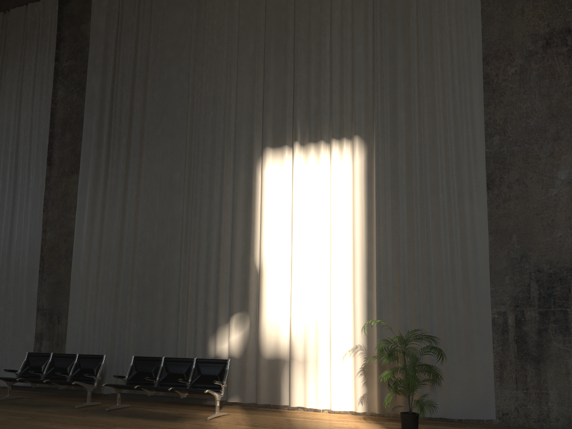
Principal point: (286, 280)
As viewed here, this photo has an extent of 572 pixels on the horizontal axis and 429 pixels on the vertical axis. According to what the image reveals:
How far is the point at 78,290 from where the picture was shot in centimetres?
973

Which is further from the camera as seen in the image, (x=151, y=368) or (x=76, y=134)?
(x=76, y=134)

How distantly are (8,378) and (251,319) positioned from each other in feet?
13.8

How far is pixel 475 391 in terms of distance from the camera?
22.6 feet

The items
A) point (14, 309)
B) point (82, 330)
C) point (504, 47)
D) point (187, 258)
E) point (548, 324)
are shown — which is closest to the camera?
point (548, 324)

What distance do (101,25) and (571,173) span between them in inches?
371

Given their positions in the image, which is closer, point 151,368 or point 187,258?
point 151,368

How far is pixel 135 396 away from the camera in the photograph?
771cm

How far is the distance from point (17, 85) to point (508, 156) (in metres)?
10.4

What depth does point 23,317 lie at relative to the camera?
1018 centimetres

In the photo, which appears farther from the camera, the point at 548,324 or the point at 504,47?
the point at 504,47

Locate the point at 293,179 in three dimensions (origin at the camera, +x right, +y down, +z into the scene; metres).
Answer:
(0.13, -1.71, 8.22)

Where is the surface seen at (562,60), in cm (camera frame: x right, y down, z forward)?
(402, -320, 712)

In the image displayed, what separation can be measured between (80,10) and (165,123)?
3.97 m

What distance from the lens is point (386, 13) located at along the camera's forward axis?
803 centimetres

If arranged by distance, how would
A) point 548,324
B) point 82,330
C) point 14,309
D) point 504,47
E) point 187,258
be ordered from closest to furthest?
1. point 548,324
2. point 504,47
3. point 187,258
4. point 82,330
5. point 14,309

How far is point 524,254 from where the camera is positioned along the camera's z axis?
7.01 metres

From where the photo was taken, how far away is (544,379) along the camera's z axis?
6.74 meters

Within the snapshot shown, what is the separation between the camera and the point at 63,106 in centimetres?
1069

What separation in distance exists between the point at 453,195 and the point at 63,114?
8376 millimetres

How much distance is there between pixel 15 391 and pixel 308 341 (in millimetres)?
6262

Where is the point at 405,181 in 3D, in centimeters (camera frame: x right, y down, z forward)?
(185, -153, 761)

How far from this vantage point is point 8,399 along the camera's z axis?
8.75 meters
